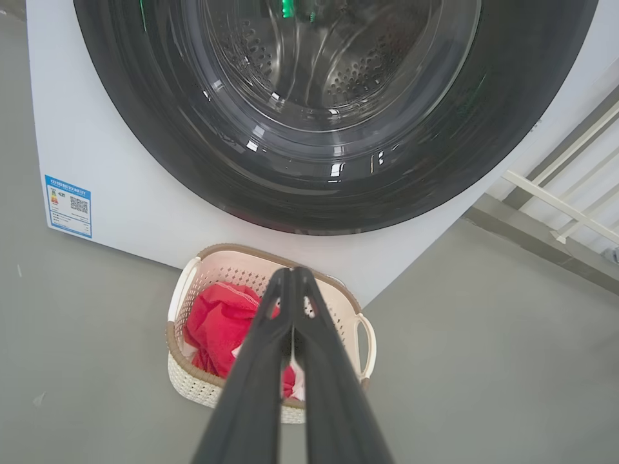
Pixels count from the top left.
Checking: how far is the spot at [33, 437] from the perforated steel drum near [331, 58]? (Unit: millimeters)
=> Roughly 566 mm in a straight line.
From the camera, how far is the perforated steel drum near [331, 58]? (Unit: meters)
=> About 0.366 m.
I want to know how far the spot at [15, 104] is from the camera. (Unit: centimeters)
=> Estimated at 66.3 cm.
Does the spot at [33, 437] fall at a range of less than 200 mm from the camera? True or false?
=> False.
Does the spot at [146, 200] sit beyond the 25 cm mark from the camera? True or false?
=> True.
